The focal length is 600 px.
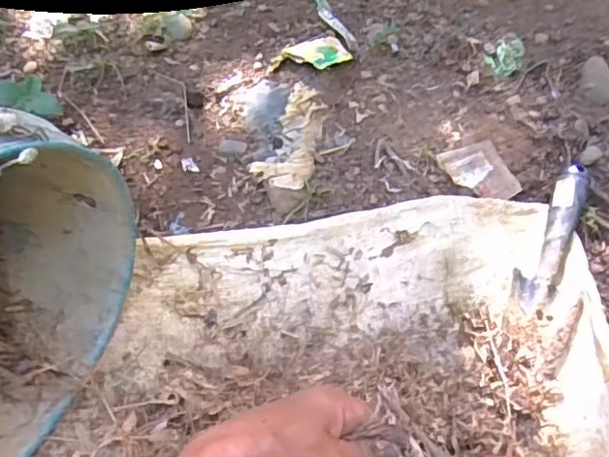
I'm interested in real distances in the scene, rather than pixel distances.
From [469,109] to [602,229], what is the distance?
7.78 inches

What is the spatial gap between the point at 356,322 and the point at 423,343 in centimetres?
6.5

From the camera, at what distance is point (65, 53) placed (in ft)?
2.291

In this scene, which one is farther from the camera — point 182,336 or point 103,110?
point 103,110

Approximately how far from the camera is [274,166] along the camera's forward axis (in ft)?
2.052

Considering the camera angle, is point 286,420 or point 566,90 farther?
point 566,90

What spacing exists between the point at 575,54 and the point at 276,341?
508 millimetres

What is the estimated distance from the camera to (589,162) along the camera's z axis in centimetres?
65.8

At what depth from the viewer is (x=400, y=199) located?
63.9 cm

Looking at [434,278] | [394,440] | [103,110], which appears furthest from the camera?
[103,110]

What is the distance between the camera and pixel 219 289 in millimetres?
583

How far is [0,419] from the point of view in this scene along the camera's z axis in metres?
0.501

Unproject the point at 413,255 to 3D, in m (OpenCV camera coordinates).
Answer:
(0.107, 0.027, 0.584)

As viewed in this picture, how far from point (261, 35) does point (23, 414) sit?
19.62 inches

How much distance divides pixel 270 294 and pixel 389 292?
0.379ft

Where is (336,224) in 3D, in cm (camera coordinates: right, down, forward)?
(3.3, -0.4, 60.0)

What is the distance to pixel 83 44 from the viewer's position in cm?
70.3

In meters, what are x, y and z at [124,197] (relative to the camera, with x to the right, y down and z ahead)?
(-0.145, -0.025, 0.480)

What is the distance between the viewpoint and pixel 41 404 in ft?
1.694

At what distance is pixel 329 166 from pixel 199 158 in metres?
0.143

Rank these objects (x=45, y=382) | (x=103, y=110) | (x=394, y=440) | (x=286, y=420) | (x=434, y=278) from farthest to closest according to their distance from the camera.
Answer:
(x=103, y=110) → (x=434, y=278) → (x=45, y=382) → (x=394, y=440) → (x=286, y=420)

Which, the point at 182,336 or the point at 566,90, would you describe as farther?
the point at 566,90

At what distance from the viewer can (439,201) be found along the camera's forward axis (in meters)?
0.604
